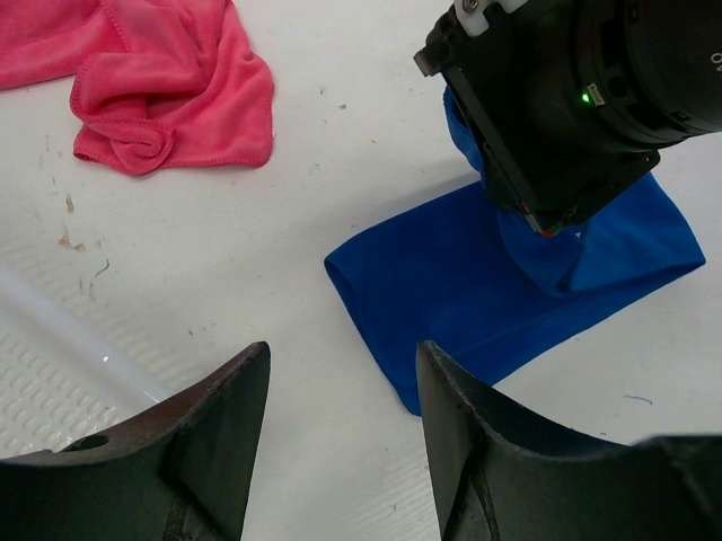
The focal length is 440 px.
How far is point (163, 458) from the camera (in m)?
0.067
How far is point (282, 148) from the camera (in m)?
0.400
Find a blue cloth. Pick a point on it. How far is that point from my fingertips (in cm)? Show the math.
Where the fingertips would meet: at (343, 346), depth ≈ 14.8 cm
Blue cloth: at (455, 273), depth ≈ 37.3 cm
Forward = object depth − fingertip depth = 37.3 − 14.8 = 22.5 cm
Right of the fingertips ≈ 8.2 cm
Down from the fingertips ≈ -2.5 cm
Total distance = √(forward² + right² + down²) = √(22.5² + 8.2² + (-2.5)²) = 24.1 cm
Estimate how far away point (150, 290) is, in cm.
34.9
